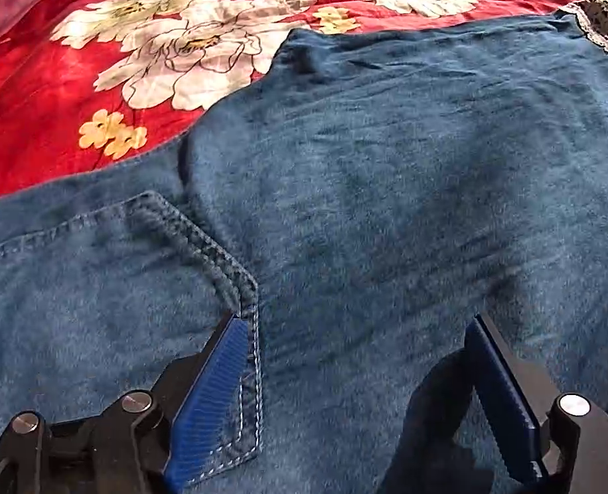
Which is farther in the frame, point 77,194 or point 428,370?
point 77,194

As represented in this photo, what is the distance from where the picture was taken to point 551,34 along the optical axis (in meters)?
0.217

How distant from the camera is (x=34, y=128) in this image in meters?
0.211

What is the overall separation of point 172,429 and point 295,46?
194 millimetres

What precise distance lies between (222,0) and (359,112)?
8.43 inches

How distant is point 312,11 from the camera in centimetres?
26.7

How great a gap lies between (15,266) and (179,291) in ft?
0.230

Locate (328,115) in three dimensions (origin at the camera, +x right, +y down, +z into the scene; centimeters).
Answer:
(1.0, -5.9, 17.8)

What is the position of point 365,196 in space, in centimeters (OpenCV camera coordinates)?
(2.3, -1.9, 15.2)

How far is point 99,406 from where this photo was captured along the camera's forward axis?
0.350 ft

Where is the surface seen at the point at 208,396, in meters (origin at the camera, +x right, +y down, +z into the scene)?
(-0.023, 0.035, 0.090)

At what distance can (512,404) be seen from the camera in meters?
0.073

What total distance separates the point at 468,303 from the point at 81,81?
0.270 metres

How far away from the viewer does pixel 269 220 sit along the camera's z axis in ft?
0.484

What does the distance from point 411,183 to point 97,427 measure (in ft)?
0.440

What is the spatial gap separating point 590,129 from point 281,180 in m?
0.158

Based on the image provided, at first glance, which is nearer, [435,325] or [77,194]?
[435,325]

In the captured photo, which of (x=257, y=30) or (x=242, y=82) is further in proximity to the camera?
(x=257, y=30)

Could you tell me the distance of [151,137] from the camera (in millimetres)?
195

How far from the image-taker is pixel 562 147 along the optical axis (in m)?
0.159

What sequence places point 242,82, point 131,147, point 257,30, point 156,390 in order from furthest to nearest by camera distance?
point 257,30 > point 242,82 > point 131,147 > point 156,390

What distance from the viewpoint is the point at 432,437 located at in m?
0.107

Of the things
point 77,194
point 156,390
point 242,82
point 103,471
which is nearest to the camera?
point 103,471
